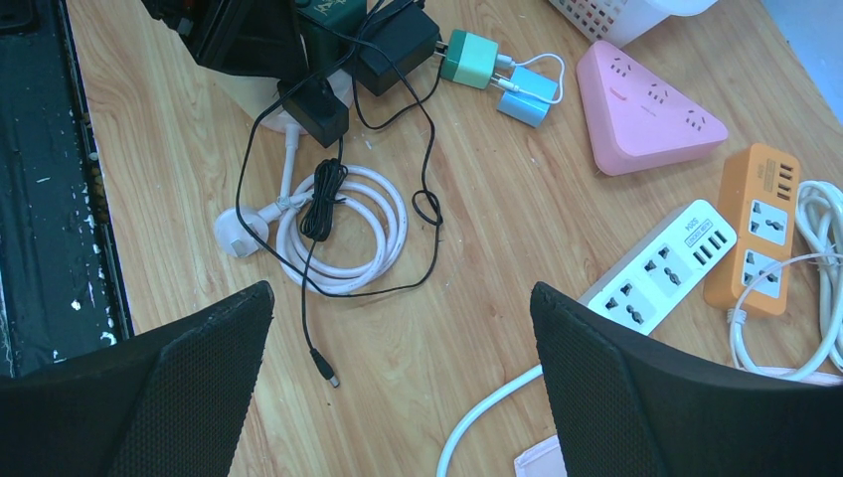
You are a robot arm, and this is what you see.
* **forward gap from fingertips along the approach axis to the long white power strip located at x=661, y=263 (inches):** 5.0
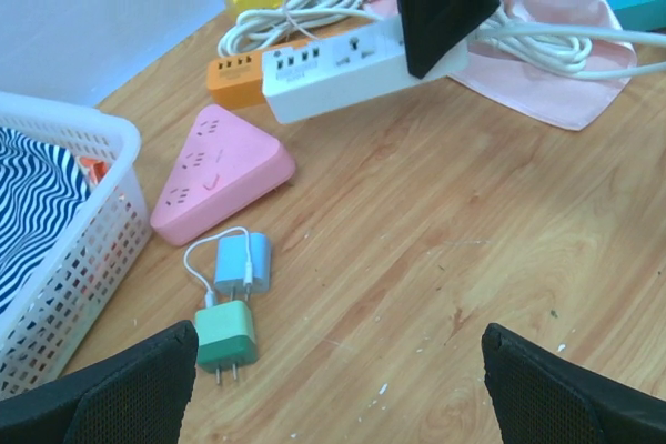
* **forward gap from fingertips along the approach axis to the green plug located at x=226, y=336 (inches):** 4.2
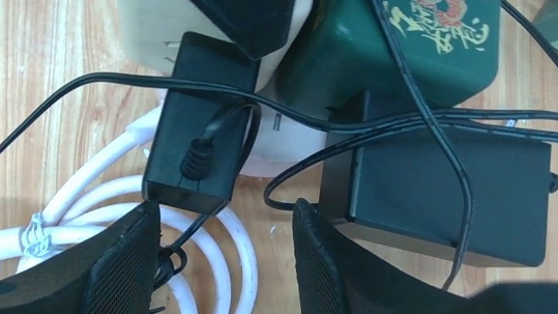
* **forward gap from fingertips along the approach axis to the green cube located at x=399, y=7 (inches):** 1.4
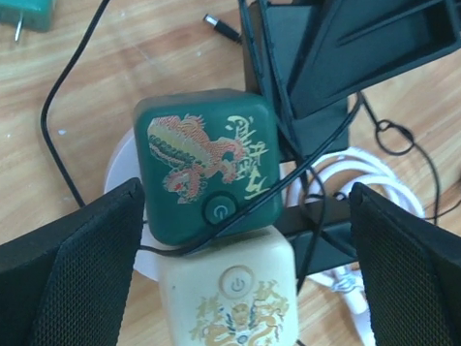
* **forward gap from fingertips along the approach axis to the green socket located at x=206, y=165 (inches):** 0.4
